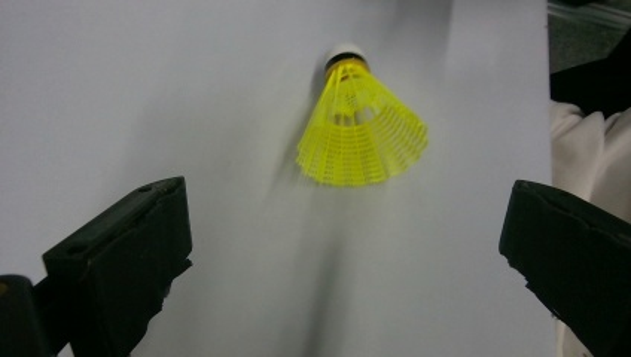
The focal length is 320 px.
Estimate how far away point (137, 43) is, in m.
0.203
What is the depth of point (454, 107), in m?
0.213
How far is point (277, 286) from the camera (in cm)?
17.0
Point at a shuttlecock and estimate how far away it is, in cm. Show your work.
Location: (360, 134)
Edge pixels: (304, 174), (392, 92)
Apparent span = sqrt((392 - 304)^2 + (174 - 92)^2) = 120 px
True span ≈ 6.6 cm
Distance = focal length * true span / apparent span = 320 * 6.6 / 120 = 17.6 cm
